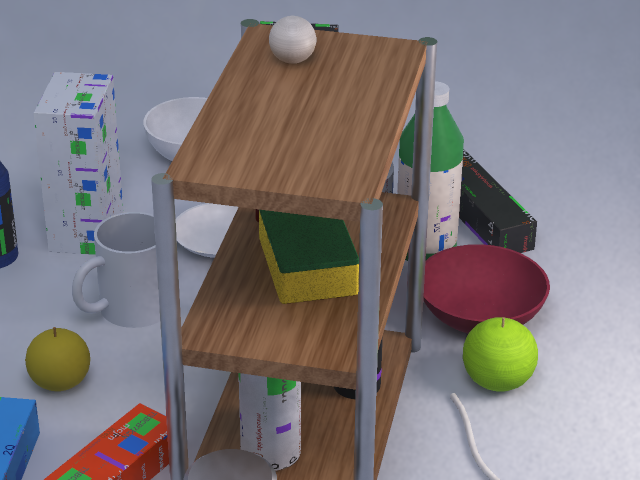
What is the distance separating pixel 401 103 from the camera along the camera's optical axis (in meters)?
1.276

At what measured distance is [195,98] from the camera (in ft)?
6.152

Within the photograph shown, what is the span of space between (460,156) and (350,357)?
41.8 centimetres

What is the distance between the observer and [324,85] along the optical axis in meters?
1.300

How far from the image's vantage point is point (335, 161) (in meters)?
1.201

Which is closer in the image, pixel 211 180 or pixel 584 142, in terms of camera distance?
pixel 211 180

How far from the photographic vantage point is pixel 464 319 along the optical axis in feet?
5.005

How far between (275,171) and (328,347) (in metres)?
0.165

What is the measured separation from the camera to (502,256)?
1.626 meters

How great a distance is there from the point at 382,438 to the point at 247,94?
0.345 m

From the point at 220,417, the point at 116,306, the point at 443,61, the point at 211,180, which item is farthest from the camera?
the point at 443,61

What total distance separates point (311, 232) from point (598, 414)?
13.55 inches

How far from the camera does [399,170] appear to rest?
163.7cm

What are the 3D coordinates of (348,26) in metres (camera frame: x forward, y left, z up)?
(2.137, -0.039, 0.289)

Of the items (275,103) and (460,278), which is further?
(460,278)

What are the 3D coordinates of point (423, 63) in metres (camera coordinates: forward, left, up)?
(1.356, -0.089, 0.152)

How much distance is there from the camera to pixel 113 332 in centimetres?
157.2
